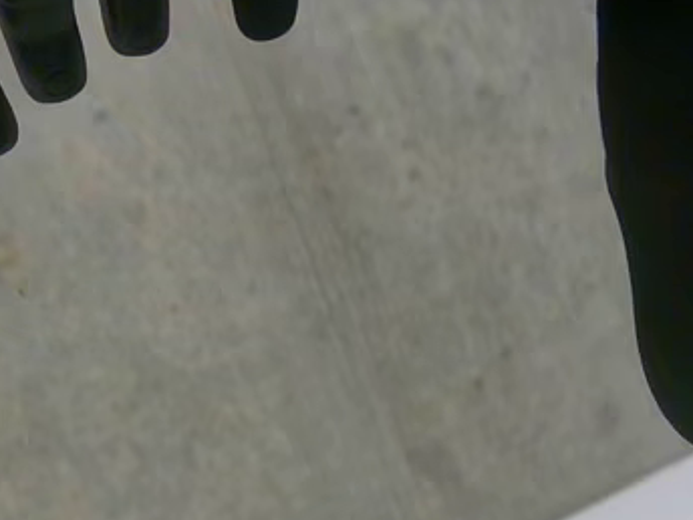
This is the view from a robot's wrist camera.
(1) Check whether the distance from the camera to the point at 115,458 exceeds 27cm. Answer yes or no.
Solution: Yes
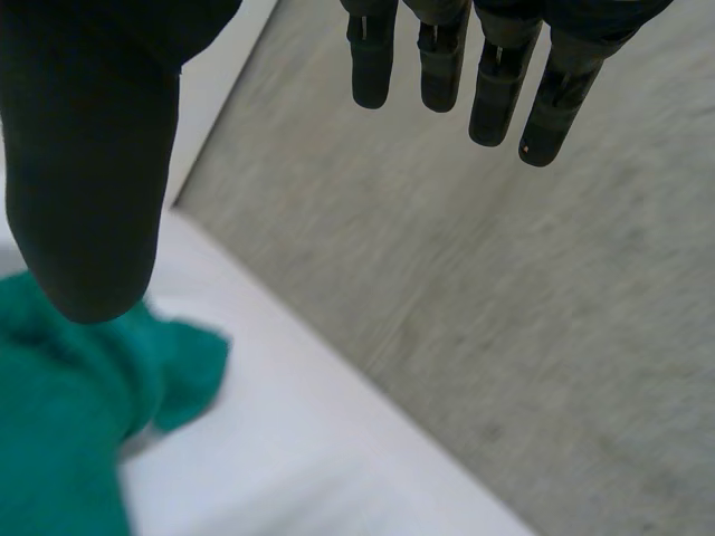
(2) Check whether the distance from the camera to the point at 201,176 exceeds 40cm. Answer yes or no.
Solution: Yes
